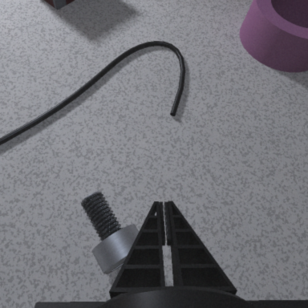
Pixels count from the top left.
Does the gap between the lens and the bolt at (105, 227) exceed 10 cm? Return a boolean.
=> True
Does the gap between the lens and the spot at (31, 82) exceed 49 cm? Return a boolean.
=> False
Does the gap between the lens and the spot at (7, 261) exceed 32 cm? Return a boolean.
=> False
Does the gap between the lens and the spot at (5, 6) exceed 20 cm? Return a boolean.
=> True
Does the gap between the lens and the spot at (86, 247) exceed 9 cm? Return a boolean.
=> True
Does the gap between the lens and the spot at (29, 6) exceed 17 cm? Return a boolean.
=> True
